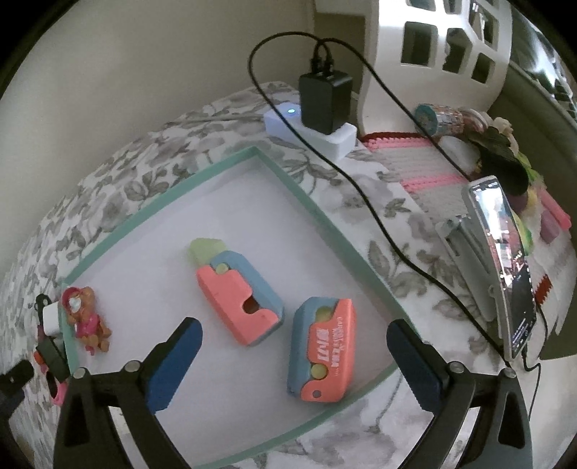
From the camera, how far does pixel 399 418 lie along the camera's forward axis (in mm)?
114

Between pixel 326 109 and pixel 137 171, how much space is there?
0.911 feet

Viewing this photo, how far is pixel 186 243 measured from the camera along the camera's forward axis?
0.19m

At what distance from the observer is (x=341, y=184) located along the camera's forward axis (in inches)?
8.20

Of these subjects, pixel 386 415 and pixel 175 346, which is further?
pixel 386 415

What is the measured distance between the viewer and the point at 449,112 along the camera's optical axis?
0.704 ft

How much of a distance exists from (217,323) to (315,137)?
201 millimetres

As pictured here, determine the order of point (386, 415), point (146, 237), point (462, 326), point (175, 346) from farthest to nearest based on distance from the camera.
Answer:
1. point (146, 237)
2. point (462, 326)
3. point (386, 415)
4. point (175, 346)

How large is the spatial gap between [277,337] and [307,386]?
43 millimetres

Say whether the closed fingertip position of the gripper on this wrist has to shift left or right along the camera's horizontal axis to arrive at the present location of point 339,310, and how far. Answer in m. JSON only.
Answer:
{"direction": "right", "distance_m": 0.028}

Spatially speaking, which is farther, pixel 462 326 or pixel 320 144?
pixel 320 144

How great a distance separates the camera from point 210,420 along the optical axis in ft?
0.40

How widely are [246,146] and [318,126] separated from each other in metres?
0.10

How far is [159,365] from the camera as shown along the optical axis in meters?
0.06

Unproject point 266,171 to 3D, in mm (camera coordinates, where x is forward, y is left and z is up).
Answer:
(213, 26, 83)

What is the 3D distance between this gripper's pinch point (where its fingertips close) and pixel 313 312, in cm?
1.4

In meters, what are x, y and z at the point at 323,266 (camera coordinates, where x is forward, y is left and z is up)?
(0.169, -0.024, -0.009)

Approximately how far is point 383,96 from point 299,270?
0.25m

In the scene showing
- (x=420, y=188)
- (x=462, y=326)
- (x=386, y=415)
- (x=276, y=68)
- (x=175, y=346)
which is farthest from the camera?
(x=276, y=68)

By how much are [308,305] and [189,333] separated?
0.07m

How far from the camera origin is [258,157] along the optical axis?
21.0cm

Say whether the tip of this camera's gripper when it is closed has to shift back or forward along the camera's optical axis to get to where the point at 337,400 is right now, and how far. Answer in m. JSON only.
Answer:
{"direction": "back", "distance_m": 0.020}

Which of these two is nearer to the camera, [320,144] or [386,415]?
[386,415]

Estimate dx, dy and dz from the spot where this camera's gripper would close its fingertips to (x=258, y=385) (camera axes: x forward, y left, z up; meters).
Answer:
(0.005, 0.025, -0.054)

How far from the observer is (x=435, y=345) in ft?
0.44

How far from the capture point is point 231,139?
0.844 ft

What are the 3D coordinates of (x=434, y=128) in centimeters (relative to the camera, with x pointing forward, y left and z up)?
(22.9, -19.9, 17.7)
